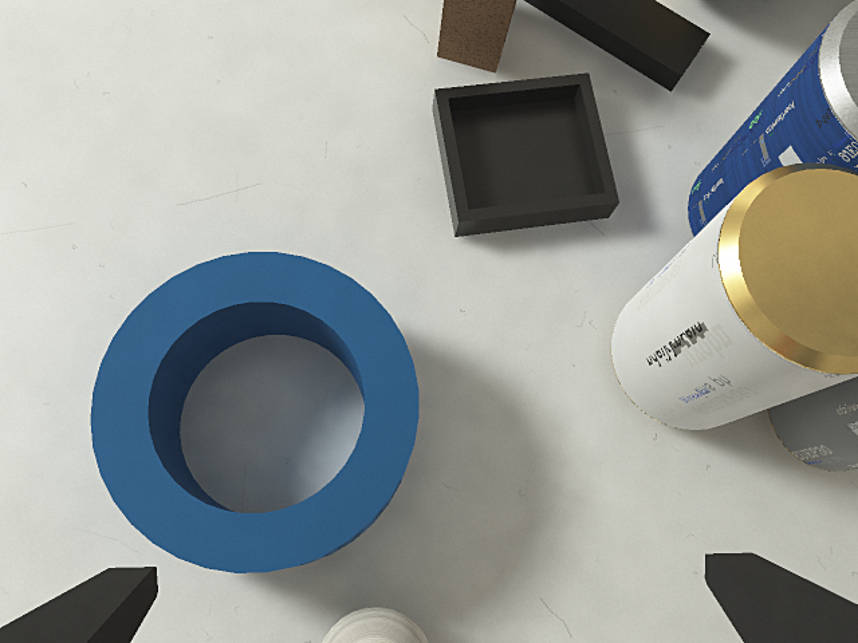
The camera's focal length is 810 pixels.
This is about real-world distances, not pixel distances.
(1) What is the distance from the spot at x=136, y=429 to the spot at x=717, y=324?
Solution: 0.20 m.
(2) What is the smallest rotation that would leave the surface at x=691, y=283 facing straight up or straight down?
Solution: 90 degrees.
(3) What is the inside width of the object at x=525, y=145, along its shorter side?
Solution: 0.05 m.
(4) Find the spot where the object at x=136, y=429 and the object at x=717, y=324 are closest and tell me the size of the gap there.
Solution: 0.09 m.
